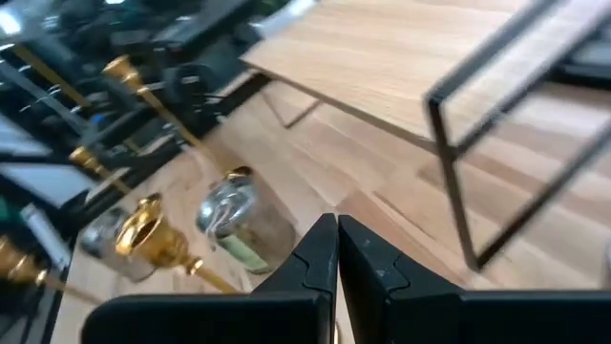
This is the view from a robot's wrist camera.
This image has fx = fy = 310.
**Please give distance of the spot at <292, 268> from the spot at <142, 186>. Use cm.**
74.2 cm

**Looking at this photo, what's the depth of the spot at <292, 268>? Use cm.**
6.6 cm

**Who's farther from the camera here, the spot at <244, 195> or the spot at <356, 241>?**
the spot at <244, 195>

**What depth would a depth sensor at the camera report for the spot at <142, 186>? Use cm.**
70.1 cm

**How much larger is the depth of the spot at <51, 178> than that of the spot at <71, 290>? Use cm.**
38.3 cm

**How far are the spot at <51, 178> and the spot at <244, 195> from each other? Use cm.**
62.3 cm

